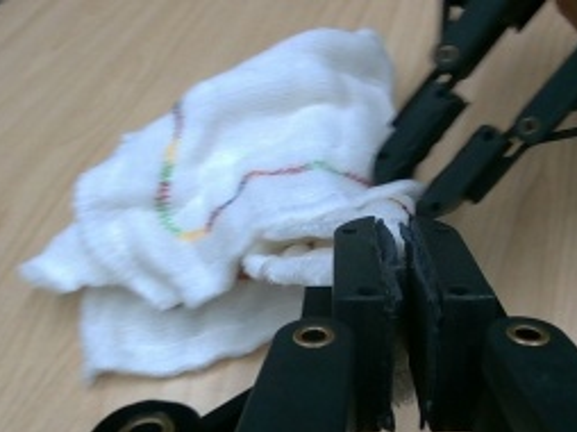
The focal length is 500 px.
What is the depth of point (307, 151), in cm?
18.1
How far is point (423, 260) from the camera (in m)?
0.10
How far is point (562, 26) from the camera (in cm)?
26.8
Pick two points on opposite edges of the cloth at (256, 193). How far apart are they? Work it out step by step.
Physical size ≈ 15.3 cm
Edges: (83, 321), (389, 97)
Size in the image = sqrt((389 - 83)^2 + (321 - 97)^2) = 379 px
